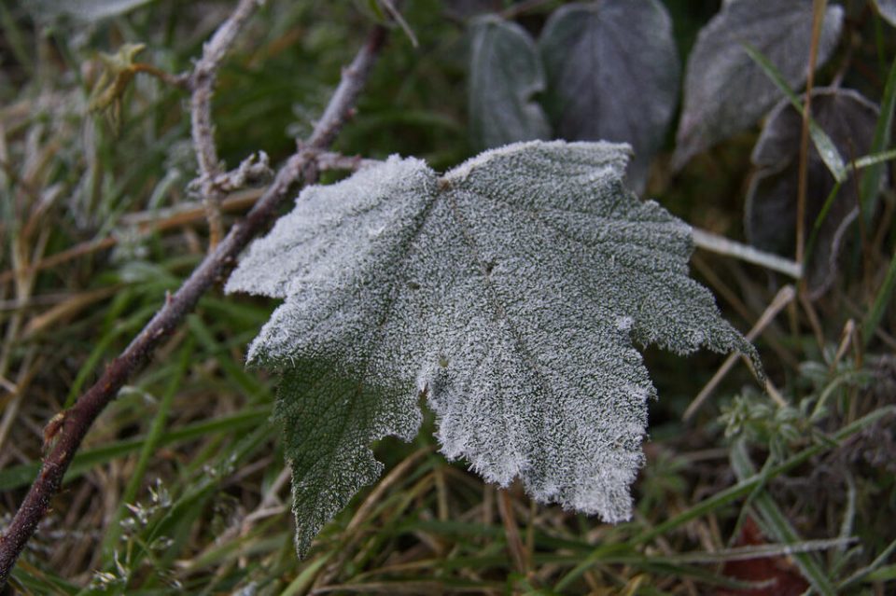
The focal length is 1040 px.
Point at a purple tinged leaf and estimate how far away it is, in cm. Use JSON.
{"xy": [784, 180], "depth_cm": 23.1}
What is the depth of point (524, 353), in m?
0.170
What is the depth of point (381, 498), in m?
0.229
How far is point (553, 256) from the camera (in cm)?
17.7
